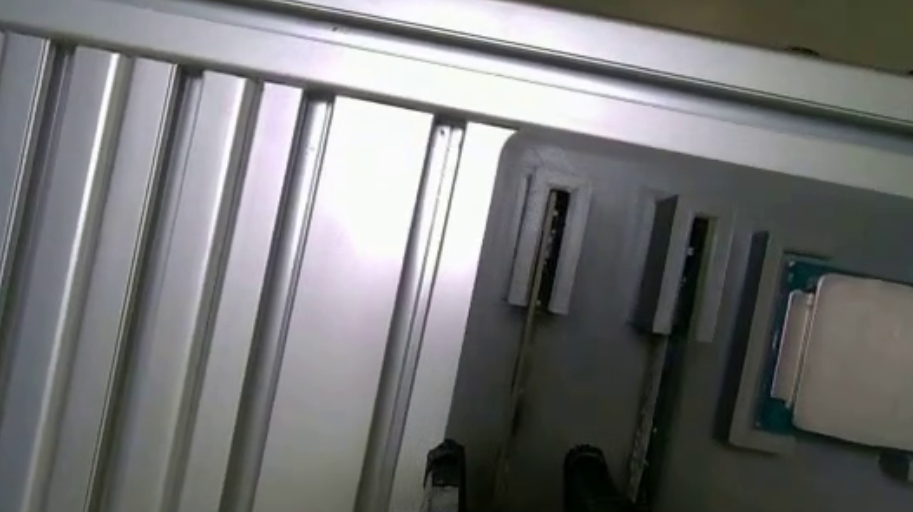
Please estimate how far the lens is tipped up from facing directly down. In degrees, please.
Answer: 2 degrees
